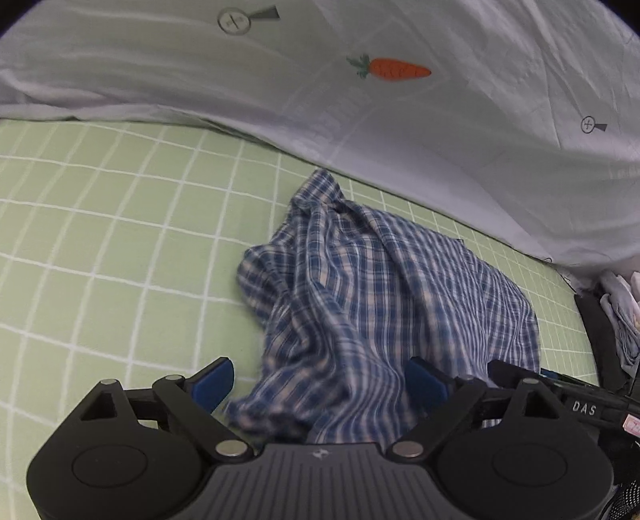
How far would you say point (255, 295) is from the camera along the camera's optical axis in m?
0.176

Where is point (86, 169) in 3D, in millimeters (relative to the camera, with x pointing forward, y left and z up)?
(170, 189, 92)

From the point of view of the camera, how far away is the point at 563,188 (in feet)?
1.043

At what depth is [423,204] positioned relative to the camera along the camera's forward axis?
0.339 metres

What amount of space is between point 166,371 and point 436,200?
1.141 ft

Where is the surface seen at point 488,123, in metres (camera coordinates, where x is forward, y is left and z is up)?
(0.252, -0.177, 0.174)

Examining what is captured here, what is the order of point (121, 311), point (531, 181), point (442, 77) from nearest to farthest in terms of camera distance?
point (121, 311)
point (442, 77)
point (531, 181)

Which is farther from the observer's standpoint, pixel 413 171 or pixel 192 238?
pixel 413 171

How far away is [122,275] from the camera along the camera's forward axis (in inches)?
6.11

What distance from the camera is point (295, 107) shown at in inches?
9.97

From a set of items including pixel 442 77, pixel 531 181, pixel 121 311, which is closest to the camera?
pixel 121 311

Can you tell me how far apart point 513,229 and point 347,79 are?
13.69 inches

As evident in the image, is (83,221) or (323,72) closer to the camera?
(83,221)

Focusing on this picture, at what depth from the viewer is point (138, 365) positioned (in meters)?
0.138

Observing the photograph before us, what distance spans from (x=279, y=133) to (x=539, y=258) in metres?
0.491

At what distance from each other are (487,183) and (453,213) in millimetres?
66

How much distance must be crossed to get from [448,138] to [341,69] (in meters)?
0.143

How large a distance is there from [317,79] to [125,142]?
0.590ft

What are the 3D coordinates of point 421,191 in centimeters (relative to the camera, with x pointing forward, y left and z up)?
(34.5, -12.1, 11.6)

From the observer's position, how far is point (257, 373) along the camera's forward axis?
165 mm

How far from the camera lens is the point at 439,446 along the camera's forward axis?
6.0 cm

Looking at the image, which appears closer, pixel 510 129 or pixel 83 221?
pixel 83 221

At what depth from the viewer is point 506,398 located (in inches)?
3.20
